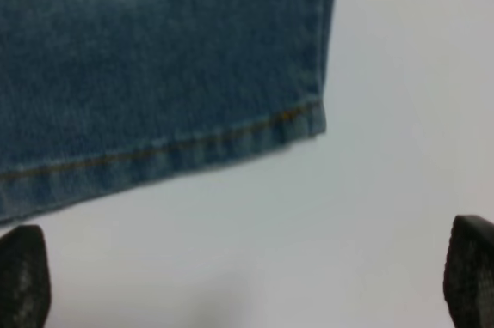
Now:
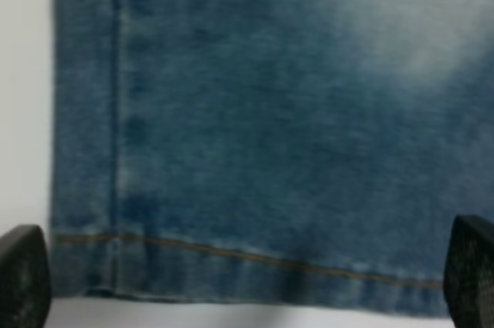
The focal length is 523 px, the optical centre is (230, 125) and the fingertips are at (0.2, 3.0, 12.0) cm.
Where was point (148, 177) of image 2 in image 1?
out of view
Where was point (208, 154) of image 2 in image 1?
out of view
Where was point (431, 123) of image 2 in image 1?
[157, 10]
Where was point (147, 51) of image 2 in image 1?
out of view
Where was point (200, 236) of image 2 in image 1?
[2, 167]
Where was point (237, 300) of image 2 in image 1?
[60, 202]
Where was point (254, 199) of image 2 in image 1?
[35, 124]
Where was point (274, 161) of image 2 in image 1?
[36, 89]
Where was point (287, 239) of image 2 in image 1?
[81, 143]
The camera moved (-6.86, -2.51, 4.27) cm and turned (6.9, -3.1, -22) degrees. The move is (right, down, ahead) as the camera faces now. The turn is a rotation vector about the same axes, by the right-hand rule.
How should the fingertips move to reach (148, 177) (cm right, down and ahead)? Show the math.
Same point in image 1: out of view, so can't triangulate
Estimated depth ~ 14.5 cm
Right of the camera = (x - centre x) * depth / focal length = (148 - 230) * 14.5 / 523 = -2.3 cm
Down from the camera = (y - centre y) * depth / focal length = (177 - 125) * 14.5 / 523 = 1.4 cm
Offset = (right, down, depth) - fingertips = (-2.3, 1.4, 14.5) - (0.2, 3.0, 12.0) = (-2.5, -1.6, 2.5) cm
Would closing now pinch that exact spot? no
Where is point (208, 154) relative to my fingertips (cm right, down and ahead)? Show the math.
Same point in image 1: out of view, so can't triangulate
Estimated depth ~ 14.9 cm
Right of the camera = (x - centre x) * depth / focal length = (208 - 230) * 14.9 / 523 = -0.6 cm
Down from the camera = (y - centre y) * depth / focal length = (154 - 125) * 14.9 / 523 = 0.8 cm
Offset = (right, down, depth) - fingertips = (-0.6, 0.8, 14.9) - (0.2, 3.0, 12.0) = (-0.8, -2.2, 2.9) cm
Would closing now pinch that exact spot? no
